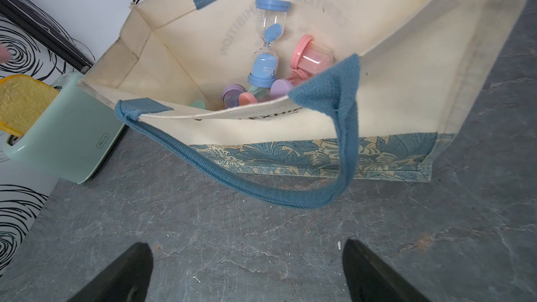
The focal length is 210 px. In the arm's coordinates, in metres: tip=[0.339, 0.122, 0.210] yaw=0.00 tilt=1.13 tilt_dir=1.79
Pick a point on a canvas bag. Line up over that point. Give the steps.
Canvas bag: pixel (445, 24)
Where the gripper would land: (317, 276)
Error right in the picture ≈ 0.117 m
Error up in the picture ≈ 0.098 m
Picture right, in the arm's axes = (cos(yaw), sin(yaw)) = (cos(0.00), sin(0.00)) = (1.000, 0.000)
Picture up, in the arm's axes = (-sin(yaw), cos(yaw)) = (0.000, 1.000)
Move = error right * picture right + error up * picture up = 0.117 * (1.000, 0.000) + 0.098 * (0.000, 1.000) = (0.117, 0.098) m
Target = tip + move = (0.339, 0.122) + (0.117, 0.098) = (0.456, 0.220) m
Distance to move = sqrt(0.117^2 + 0.098^2) = 0.153 m
Lined up already (within 0.02 m)? 0.153 >= 0.02, so no
